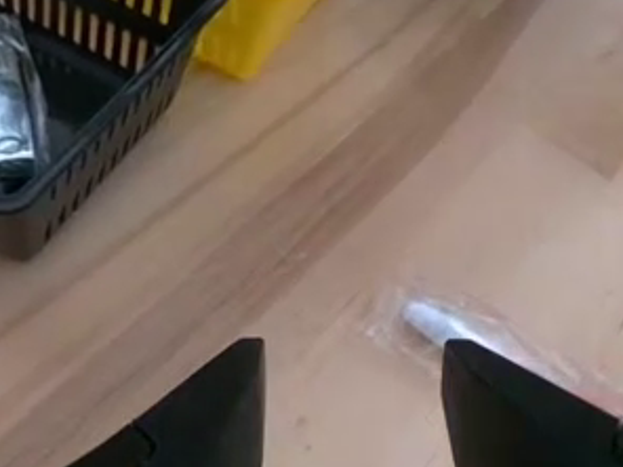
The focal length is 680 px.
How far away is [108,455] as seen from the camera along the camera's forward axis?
0.07 metres

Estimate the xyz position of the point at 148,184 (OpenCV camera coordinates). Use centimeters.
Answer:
(-5.7, -1.7, 23.9)

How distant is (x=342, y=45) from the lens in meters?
0.30

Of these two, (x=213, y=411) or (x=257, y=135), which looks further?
(x=257, y=135)

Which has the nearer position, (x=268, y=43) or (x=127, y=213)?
(x=127, y=213)

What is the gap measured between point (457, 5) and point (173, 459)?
0.31 metres

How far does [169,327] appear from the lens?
0.691 ft

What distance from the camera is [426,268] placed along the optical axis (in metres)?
0.24

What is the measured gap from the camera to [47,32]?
0.26 meters

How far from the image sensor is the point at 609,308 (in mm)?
252

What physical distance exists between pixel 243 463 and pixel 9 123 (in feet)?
0.58

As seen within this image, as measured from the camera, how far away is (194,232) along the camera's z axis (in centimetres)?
23.2

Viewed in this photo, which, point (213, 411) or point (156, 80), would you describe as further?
point (156, 80)

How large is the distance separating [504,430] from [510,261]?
181 millimetres

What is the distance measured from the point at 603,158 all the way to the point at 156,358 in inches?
8.19

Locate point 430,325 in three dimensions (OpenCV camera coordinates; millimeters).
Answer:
(39, 30, 224)

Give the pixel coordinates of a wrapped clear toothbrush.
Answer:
[497,339]

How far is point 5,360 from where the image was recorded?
19.3 cm
